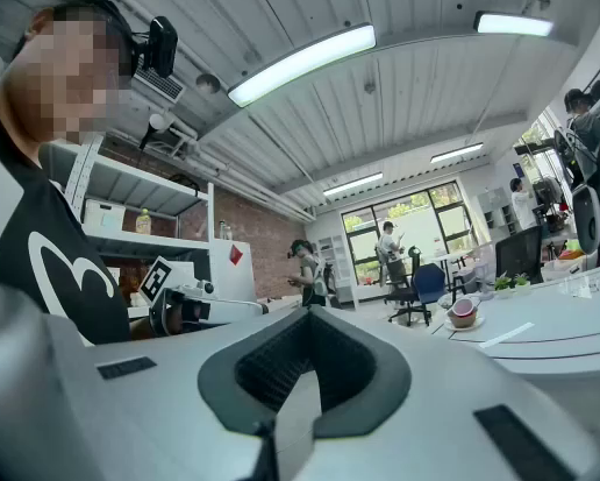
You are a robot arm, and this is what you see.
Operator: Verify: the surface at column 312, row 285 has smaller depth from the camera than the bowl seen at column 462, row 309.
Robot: No
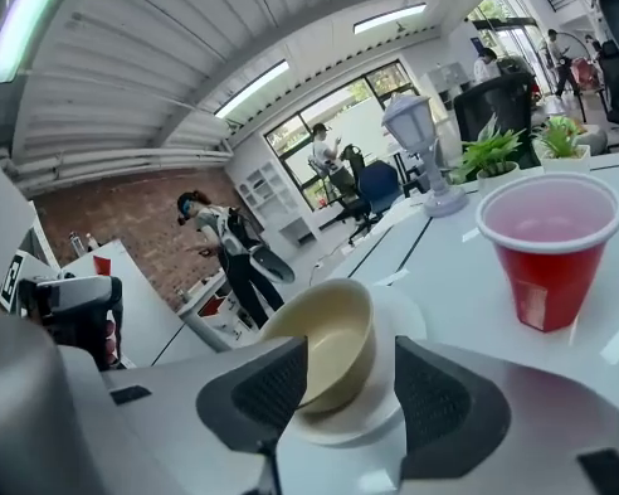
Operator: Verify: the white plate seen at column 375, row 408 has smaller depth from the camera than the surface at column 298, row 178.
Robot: Yes
